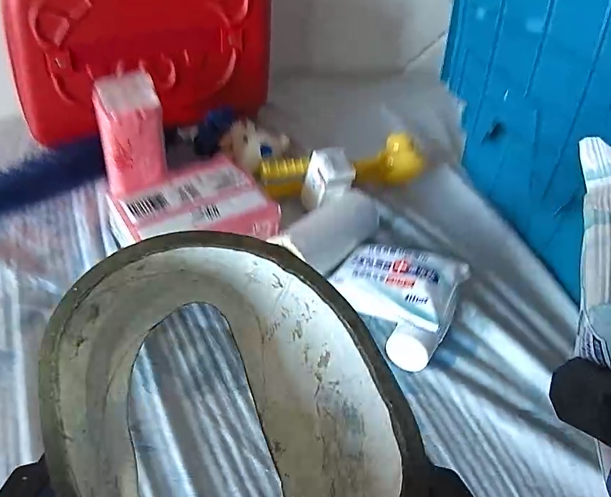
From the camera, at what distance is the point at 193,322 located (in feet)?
1.00

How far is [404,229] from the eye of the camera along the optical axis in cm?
40.3

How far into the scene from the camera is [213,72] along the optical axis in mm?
437

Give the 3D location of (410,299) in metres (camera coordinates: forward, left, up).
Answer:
(0.298, -0.073, -0.034)

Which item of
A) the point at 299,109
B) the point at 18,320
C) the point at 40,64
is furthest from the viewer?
the point at 299,109

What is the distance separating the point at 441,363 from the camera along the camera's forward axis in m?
0.31

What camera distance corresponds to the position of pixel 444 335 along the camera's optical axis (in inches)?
11.85

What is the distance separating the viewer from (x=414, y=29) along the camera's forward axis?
0.68 m

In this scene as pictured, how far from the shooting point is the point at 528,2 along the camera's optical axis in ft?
1.05

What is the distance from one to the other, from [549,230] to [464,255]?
103 millimetres

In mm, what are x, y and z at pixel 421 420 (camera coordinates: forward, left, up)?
(274, -82, -112)

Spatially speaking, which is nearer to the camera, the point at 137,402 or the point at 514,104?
the point at 137,402

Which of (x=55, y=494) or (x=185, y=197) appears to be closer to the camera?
(x=55, y=494)

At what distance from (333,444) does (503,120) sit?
0.41m

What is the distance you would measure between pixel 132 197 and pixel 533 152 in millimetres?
367

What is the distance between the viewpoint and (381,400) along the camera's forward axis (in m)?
0.10

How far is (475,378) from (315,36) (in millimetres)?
560
